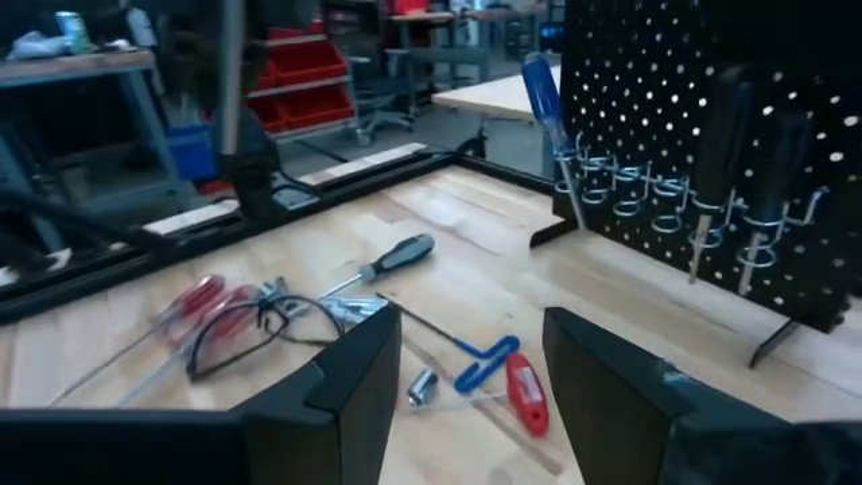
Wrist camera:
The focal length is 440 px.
In which direction, right or left, would the metal shaft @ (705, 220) travel across the frame if it were taken away from the middle?
Answer:
right
Gripper's leading side when heading for the metal shaft, camera view: right or left?
Answer:
right
